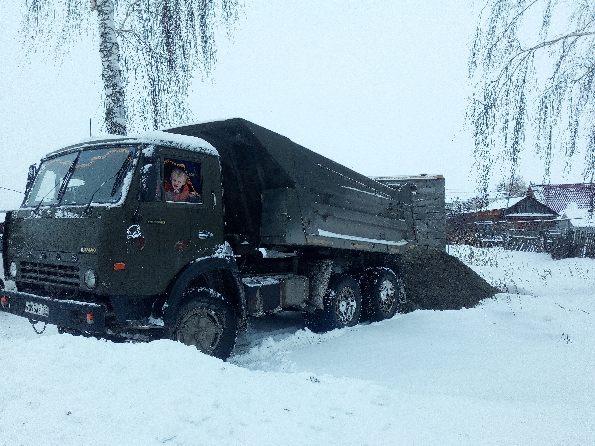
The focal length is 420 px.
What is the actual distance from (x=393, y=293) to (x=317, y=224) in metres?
2.87

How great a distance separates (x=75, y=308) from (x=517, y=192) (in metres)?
8.98

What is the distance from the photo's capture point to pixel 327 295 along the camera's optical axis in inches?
270

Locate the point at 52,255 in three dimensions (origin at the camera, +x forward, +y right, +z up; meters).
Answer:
(4.27, -2.47, -0.33)

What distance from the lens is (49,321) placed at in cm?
410

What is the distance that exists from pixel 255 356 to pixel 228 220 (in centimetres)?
195

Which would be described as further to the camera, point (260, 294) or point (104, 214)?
point (260, 294)

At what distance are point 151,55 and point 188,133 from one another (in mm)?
4435

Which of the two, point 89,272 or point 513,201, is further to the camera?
point 513,201

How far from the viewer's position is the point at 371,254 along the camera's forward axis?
8.28 m

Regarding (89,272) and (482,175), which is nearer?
(89,272)

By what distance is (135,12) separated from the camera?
8836 millimetres

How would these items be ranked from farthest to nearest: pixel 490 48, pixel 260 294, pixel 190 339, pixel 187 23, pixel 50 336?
pixel 187 23 > pixel 490 48 > pixel 260 294 > pixel 190 339 > pixel 50 336

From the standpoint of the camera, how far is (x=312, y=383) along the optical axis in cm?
334

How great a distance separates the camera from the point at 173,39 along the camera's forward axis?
28.8ft

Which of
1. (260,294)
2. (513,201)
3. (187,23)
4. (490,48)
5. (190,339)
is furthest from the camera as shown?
(513,201)

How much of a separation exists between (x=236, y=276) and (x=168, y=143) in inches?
66.6

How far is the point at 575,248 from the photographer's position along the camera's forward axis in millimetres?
18203

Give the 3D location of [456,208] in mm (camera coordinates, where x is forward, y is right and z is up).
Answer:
(48812, 18382, 1643)

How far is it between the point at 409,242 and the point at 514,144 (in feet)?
9.56

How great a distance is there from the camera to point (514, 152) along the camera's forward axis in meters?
7.07

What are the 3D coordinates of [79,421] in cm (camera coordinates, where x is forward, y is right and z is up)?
(248, -128, -116)

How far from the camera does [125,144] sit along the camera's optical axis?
172 inches
